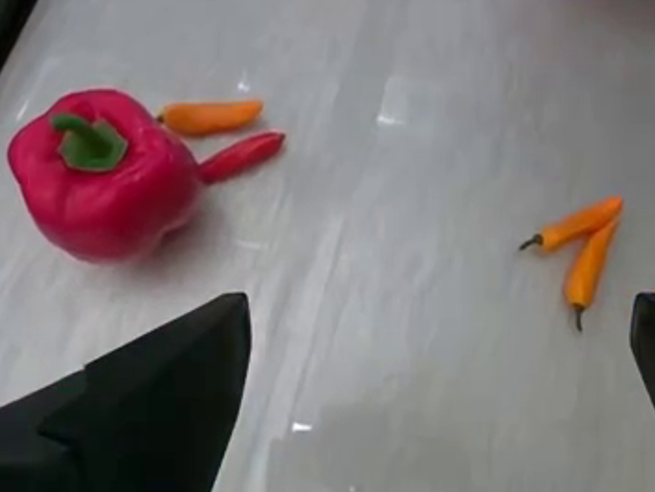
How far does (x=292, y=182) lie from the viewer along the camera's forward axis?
34.0cm

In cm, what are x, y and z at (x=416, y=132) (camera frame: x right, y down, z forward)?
(5.2, -6.6, 34.5)

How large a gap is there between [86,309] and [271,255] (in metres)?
0.099

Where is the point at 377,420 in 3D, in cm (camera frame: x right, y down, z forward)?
(2.6, 8.7, 30.1)

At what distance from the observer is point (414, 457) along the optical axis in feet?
0.969

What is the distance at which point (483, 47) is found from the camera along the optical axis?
0.360 m

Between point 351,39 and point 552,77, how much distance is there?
0.125 m

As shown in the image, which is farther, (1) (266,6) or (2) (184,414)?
(1) (266,6)

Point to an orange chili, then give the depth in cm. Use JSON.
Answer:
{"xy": [212, 117], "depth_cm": 34.3}

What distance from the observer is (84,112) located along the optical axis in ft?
0.915

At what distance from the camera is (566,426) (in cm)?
29.5

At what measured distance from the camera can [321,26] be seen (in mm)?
369

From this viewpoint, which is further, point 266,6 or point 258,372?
point 266,6

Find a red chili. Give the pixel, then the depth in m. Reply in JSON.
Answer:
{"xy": [242, 156], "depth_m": 0.336}

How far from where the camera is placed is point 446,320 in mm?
313

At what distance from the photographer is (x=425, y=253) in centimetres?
32.4

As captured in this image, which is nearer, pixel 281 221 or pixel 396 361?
pixel 396 361

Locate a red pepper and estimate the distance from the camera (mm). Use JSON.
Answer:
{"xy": [102, 175], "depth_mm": 265}

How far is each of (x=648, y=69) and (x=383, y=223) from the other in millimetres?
195

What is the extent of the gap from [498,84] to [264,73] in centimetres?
14.1
